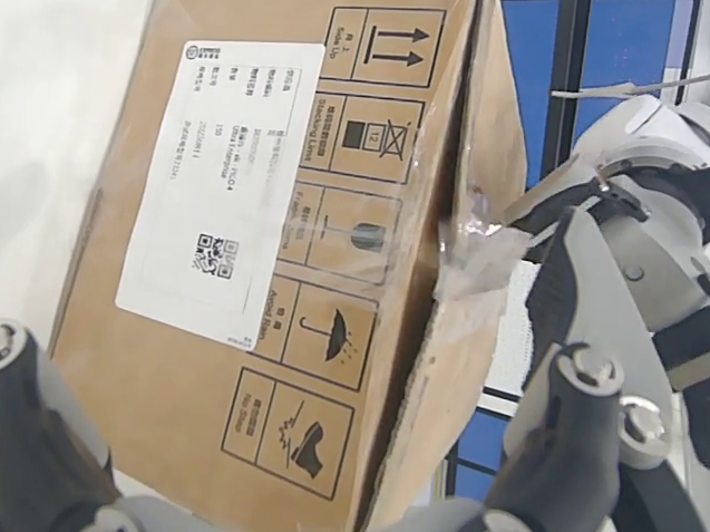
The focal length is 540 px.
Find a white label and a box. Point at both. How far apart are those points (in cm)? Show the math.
White label: at (202, 252), depth ≈ 22.2 cm
Box: at (315, 150), depth ≈ 21.0 cm
Difference across the image ≈ 6.3 cm
Depth difference = 22.2 − 21.0 = 1.2 cm
Total distance = √(difference across the image² + depth difference²) = √(6.3² + 1.2²) = 6.4 cm
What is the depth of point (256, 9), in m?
0.237
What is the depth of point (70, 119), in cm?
23.9
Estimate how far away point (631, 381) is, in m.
0.088
